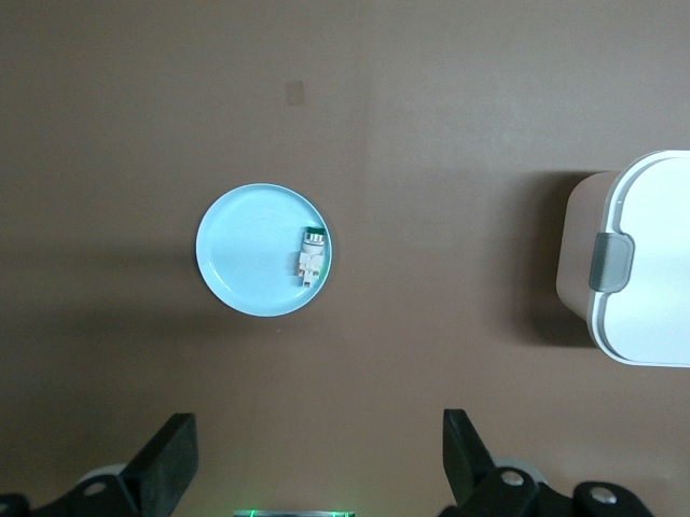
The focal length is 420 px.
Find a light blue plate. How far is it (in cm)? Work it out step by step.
Position in the image: (250, 234)
Opposite edges: (196, 250), (331, 250)
Size in the image = 331 - 196 = 135 px
Actual size ≈ 18.6 cm
Distance from the camera = focal length * actual size / size in the image = 420 * 18.6 / 135 = 57.9 cm
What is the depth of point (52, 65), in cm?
53.3
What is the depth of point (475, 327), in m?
0.62
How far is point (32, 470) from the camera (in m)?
0.65
